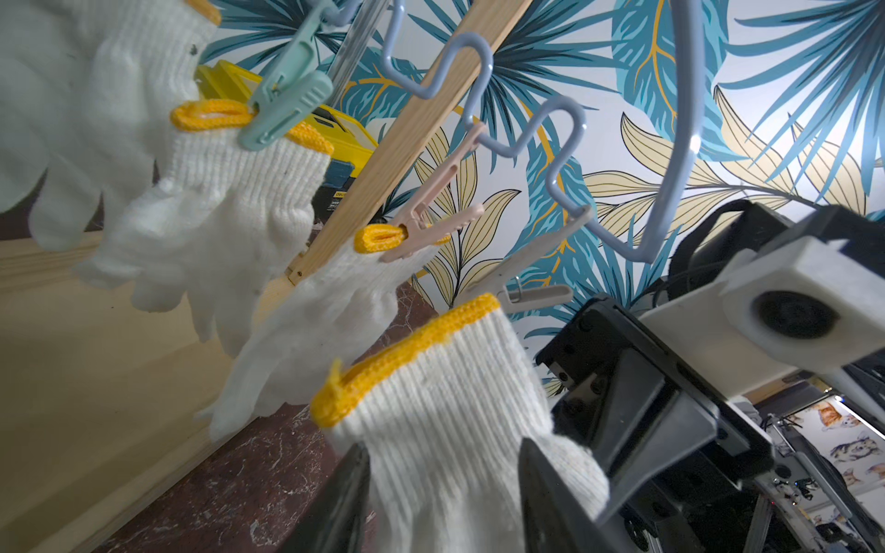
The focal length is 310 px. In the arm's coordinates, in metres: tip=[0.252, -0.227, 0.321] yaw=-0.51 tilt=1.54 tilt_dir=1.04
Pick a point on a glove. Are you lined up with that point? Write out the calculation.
Glove: at (440, 404)
Where the gripper would land if lowered straight down: (431, 459)
Error right in the picture ≈ -0.004 m
Error up in the picture ≈ 0.010 m
Picture right, in the arm's axes = (cos(yaw), sin(yaw)) = (cos(-0.51), sin(-0.51)) = (0.873, -0.488)
Picture up, in the arm's axes = (-sin(yaw), cos(yaw)) = (0.488, 0.873)
Move = error right · picture right + error up · picture up = -0.004 · (0.873, -0.488) + 0.010 · (0.488, 0.873) = (0.001, 0.011) m
New position = tip + move = (0.252, -0.227) + (0.001, 0.011) = (0.253, -0.216) m
Distance to move = √(0.001² + 0.011²) = 0.011 m
Lined up (within 0.02 m)? 0.011 < 0.02, so yes
